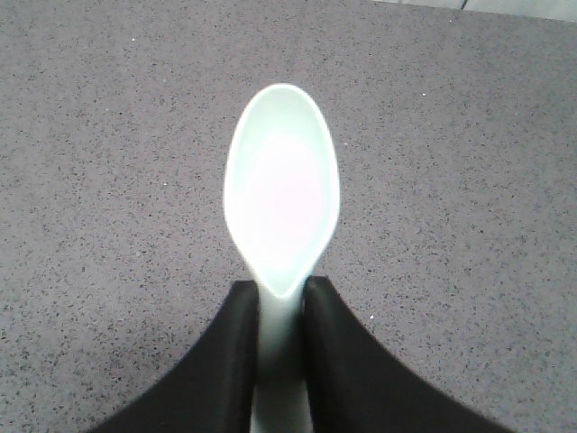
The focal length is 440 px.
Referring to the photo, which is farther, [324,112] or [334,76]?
[334,76]

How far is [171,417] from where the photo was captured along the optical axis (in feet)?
0.203

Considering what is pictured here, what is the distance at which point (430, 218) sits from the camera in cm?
45.2

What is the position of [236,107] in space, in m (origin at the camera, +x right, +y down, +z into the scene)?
(-0.045, -0.100, 0.497)

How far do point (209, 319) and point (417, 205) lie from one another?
0.780 feet

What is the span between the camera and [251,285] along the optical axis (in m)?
0.113

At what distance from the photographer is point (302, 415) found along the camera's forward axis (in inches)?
4.75

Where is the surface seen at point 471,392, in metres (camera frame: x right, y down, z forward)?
(0.156, 0.156, 0.363)

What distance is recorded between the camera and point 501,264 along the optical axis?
433mm

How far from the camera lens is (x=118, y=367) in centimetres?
33.6

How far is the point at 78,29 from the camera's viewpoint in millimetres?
530

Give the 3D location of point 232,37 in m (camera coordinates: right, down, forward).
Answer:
(-0.056, -0.201, 0.563)

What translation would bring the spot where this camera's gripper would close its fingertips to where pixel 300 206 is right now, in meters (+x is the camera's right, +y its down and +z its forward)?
(0.007, -0.028, 0.014)

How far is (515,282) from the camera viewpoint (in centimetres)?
42.4

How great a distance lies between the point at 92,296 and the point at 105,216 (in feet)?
0.242

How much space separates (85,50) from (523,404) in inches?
21.76

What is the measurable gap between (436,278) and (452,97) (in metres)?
0.253

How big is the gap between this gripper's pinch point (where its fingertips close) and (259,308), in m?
0.006

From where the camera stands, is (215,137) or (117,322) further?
(215,137)

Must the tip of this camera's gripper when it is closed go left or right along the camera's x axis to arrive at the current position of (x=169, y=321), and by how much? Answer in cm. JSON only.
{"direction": "left", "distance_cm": 8.6}

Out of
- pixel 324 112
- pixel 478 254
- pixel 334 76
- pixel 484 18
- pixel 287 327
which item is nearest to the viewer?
pixel 287 327

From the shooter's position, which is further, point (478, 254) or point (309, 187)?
point (478, 254)

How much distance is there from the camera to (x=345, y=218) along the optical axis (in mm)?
438

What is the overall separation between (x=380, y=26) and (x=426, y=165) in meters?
0.238

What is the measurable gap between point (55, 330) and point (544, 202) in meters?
0.485

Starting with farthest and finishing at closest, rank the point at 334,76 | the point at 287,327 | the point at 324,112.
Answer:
the point at 334,76 → the point at 324,112 → the point at 287,327

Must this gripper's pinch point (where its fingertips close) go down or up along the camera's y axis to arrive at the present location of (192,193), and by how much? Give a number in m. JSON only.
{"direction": "up", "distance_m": 0.035}
